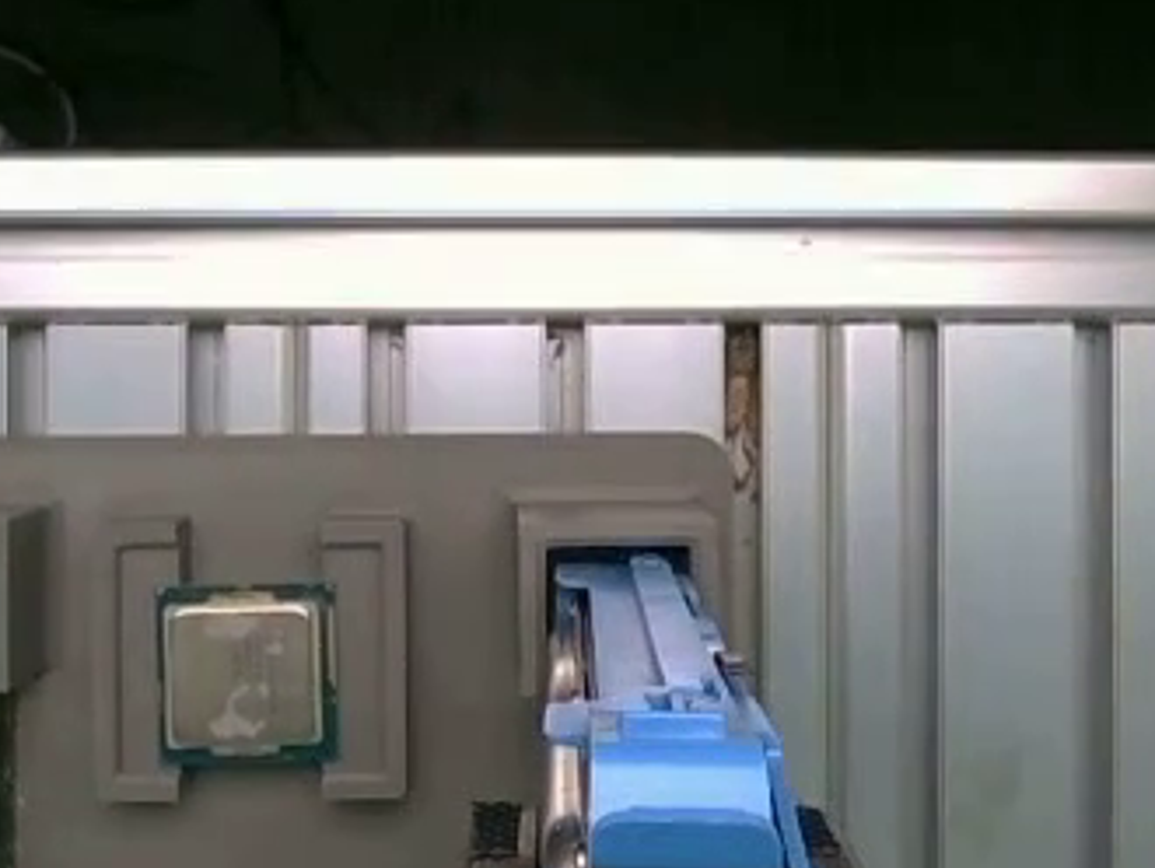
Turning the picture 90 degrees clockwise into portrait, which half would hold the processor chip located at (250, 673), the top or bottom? Top
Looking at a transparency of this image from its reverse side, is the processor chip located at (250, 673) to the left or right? Right
